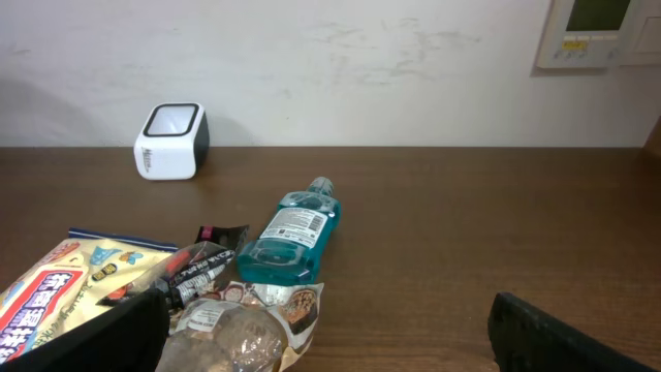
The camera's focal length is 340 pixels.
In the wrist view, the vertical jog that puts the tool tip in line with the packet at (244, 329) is thirteen centimetres down.
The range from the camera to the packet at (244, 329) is twenty-five centimetres.
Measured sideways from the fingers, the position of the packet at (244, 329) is six centimetres left.
